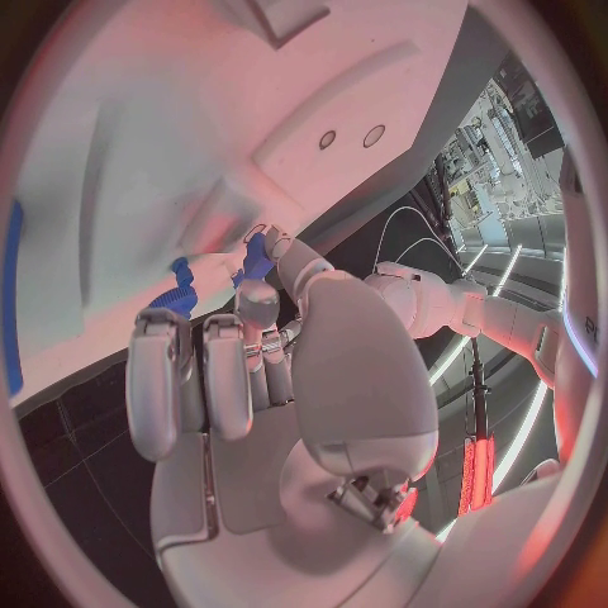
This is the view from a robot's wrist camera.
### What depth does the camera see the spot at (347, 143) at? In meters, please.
approximately 0.101 m

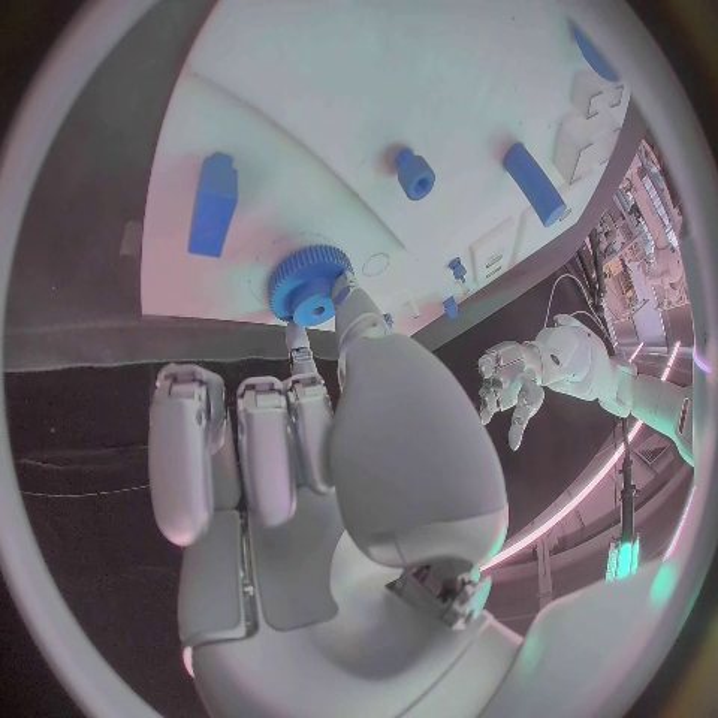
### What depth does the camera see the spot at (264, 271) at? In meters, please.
approximately 0.111 m

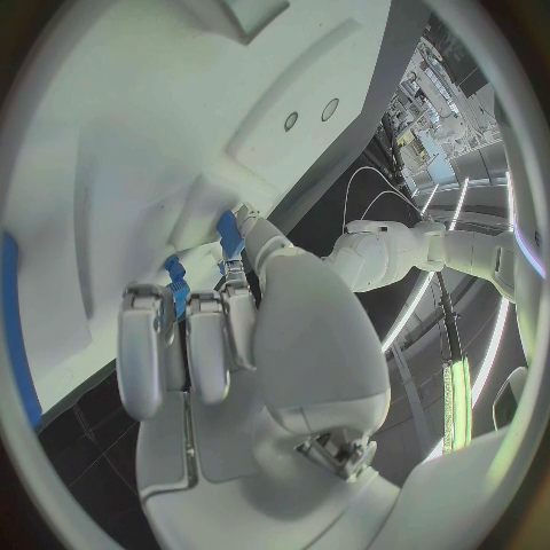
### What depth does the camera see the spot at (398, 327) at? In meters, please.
approximately 1.800 m

